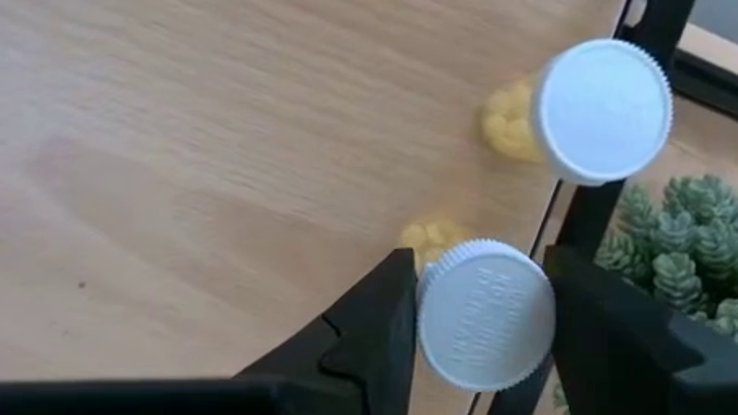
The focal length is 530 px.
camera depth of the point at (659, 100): 90 millimeters
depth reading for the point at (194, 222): 154 millimeters
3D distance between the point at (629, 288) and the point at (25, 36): 158 millimeters
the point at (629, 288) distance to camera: 80 millimeters
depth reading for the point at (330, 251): 156 millimeters
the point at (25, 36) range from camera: 147 millimeters
